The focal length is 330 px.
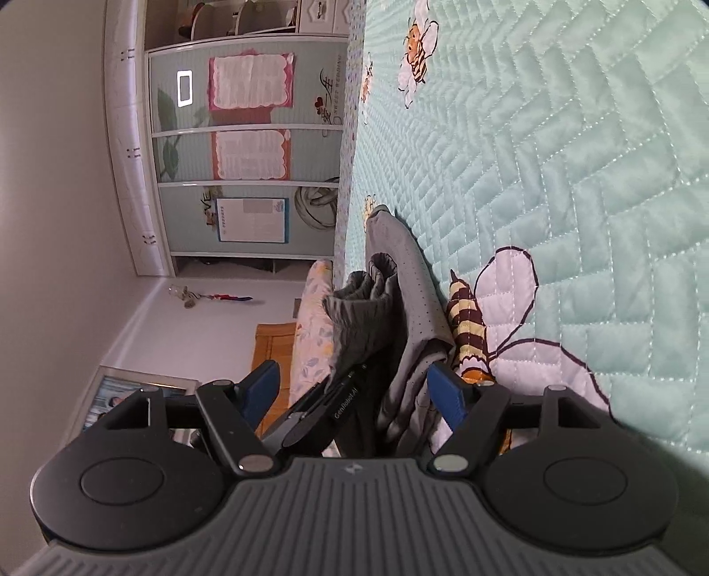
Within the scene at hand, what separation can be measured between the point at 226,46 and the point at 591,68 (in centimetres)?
260.2

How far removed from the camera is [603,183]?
0.268ft

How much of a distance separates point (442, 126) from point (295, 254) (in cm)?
275.4

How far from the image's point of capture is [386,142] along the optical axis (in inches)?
16.70

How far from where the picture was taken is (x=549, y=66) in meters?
0.097

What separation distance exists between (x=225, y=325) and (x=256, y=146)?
142.5 centimetres

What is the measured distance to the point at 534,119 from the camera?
117 mm

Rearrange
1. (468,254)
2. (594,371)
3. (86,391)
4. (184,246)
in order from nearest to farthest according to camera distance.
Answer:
(594,371)
(468,254)
(86,391)
(184,246)

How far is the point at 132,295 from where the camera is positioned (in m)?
2.609

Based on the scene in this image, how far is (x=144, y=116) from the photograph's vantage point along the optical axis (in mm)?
1972

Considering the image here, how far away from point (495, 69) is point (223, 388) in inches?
7.82

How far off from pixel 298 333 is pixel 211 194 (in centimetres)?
156.8

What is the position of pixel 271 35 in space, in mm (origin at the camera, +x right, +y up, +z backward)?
(-583, 1792, -1793)

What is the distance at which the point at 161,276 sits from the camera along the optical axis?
2868mm

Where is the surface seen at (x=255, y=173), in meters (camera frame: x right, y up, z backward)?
(-0.789, 0.917, -2.451)

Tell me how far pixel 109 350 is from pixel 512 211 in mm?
2845

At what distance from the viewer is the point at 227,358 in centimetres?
222.1

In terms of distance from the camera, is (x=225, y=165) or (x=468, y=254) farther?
(x=225, y=165)

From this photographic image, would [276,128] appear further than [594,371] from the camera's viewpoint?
Yes

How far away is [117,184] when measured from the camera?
7.425 feet

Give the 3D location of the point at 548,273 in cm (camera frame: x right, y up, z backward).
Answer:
(8.0, 0.6, -11.9)

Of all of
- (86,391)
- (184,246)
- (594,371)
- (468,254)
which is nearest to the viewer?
(594,371)

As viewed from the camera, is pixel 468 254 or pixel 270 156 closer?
pixel 468 254
